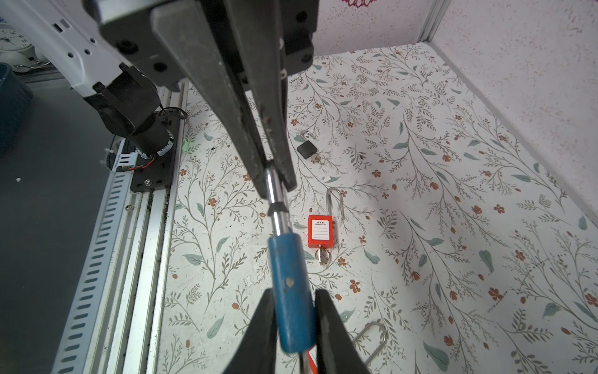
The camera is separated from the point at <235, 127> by 9 cm.
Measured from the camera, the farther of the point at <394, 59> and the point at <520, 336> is the point at <394, 59>.
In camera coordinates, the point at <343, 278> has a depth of 31 cm.
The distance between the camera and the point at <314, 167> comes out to 42 cm.
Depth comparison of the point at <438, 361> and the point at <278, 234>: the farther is the point at <438, 361>.
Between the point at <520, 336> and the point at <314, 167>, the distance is 37 cm.
